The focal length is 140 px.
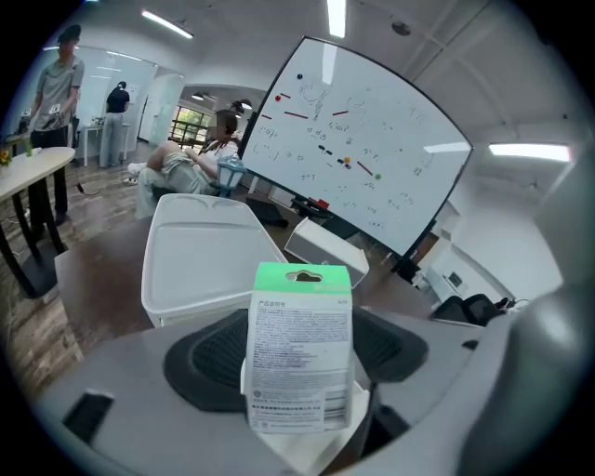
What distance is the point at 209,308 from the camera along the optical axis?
12.6 centimetres

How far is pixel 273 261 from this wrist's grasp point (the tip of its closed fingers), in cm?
13.1

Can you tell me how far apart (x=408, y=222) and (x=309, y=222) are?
65.0 cm

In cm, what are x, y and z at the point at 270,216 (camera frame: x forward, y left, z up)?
(52.6, 11.2, 8.8)

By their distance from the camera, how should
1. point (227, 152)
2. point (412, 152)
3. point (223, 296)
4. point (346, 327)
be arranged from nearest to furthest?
point (346, 327)
point (223, 296)
point (412, 152)
point (227, 152)

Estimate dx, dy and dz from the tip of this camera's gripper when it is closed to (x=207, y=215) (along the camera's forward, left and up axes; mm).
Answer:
(126, 181, 99)

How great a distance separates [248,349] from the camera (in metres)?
0.071

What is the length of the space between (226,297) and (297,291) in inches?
3.88

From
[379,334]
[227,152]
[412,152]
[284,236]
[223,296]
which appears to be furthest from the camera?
[227,152]

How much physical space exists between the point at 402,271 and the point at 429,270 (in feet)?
2.619

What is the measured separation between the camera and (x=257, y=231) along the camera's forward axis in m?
0.281

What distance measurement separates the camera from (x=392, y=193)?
0.660 metres

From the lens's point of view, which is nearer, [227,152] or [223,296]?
[223,296]

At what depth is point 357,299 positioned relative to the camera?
1.236 feet

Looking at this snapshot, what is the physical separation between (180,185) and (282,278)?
3.831 feet

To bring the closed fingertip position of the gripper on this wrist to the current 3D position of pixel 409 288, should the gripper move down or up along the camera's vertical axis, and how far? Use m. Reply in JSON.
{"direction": "down", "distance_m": 0.230}

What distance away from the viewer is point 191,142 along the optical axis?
2.954 m

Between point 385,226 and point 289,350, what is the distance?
850 millimetres

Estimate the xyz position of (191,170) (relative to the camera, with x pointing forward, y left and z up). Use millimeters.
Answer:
(813, 789, 501)

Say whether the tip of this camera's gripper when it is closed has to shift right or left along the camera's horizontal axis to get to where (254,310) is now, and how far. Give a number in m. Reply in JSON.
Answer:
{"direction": "left", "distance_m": 0.036}

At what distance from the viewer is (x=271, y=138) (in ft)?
2.131

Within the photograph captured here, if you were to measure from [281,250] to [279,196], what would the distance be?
254.4 cm

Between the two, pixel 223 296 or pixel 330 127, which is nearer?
pixel 223 296

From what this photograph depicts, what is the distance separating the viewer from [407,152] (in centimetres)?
55.3

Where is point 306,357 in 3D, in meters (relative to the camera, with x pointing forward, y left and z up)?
(0.069, -0.004, -0.071)

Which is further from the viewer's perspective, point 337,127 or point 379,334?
point 337,127

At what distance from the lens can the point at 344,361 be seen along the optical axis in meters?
0.069
